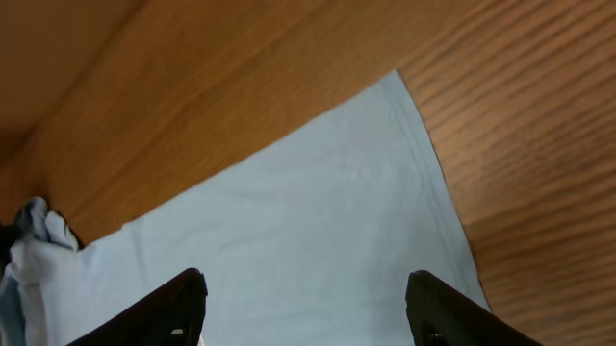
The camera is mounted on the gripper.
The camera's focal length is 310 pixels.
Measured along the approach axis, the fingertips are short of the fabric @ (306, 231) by 147 mm.
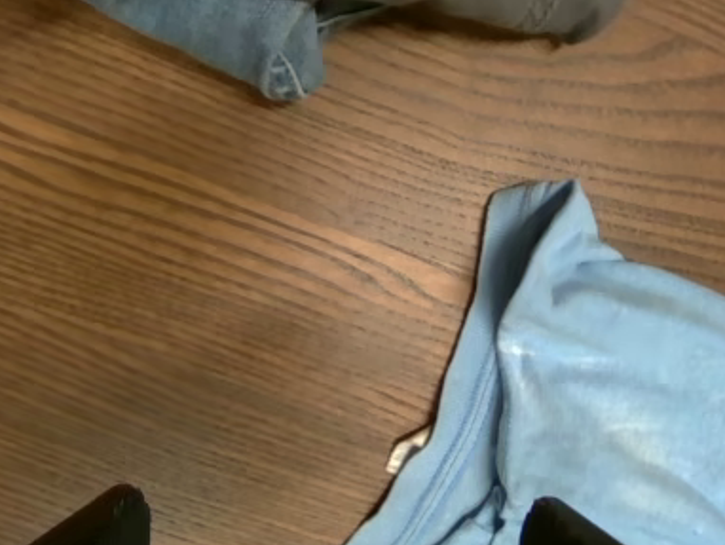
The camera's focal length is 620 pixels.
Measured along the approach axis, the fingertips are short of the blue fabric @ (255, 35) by 141 mm.
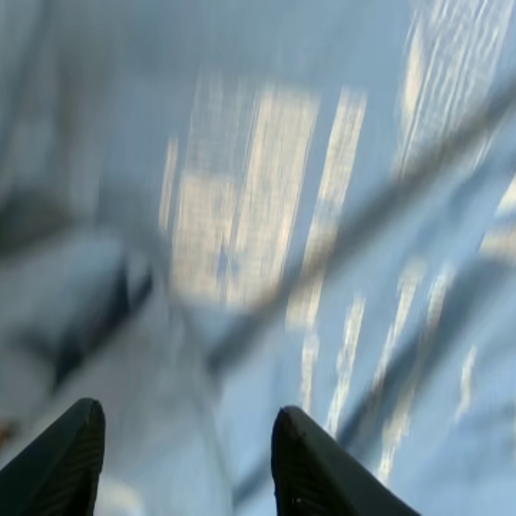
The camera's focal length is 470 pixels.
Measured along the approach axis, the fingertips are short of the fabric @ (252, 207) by 113 mm.
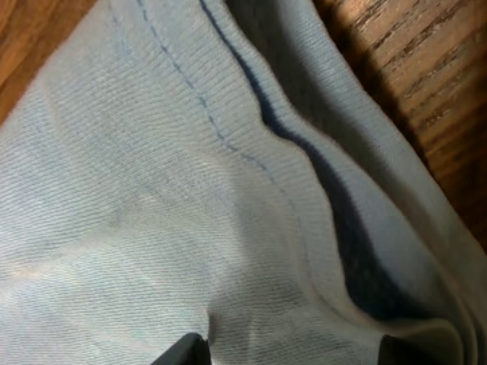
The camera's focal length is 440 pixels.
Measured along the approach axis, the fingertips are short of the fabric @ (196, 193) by 12 mm.
